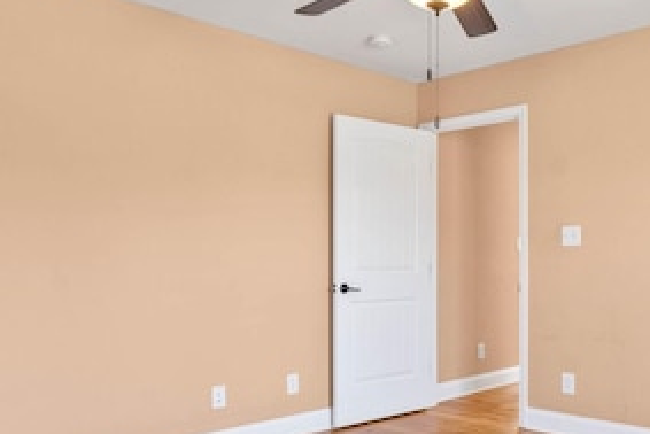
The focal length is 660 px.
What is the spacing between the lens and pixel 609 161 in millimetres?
3945

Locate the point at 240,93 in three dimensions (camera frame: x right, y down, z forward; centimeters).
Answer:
(-49, -76, 429)

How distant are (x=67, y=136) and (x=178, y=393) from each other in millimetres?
1516

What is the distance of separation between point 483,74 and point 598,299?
1862 millimetres

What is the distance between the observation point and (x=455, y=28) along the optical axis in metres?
4.01

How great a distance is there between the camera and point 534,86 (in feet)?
14.4

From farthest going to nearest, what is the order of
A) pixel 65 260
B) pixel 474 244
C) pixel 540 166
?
pixel 474 244 → pixel 540 166 → pixel 65 260

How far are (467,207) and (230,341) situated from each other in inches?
95.1

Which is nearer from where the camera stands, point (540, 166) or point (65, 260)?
point (65, 260)

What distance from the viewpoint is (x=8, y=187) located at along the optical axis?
11.4 feet

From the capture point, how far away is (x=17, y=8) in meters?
3.55

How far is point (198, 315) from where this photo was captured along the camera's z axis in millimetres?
4058

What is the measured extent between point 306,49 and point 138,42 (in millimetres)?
1101

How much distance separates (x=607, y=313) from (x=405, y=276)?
1.55m

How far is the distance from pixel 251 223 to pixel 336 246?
625 mm

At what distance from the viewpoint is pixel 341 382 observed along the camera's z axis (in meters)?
4.55

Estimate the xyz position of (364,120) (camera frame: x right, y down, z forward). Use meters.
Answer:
(0.31, -0.69, 4.78)

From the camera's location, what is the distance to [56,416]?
3551 mm

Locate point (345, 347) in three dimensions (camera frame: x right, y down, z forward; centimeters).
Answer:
(17, 91, 458)

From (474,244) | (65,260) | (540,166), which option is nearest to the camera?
(65,260)

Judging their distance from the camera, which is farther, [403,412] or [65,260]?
[403,412]

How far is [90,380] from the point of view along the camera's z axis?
367 cm

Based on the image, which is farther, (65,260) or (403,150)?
(403,150)
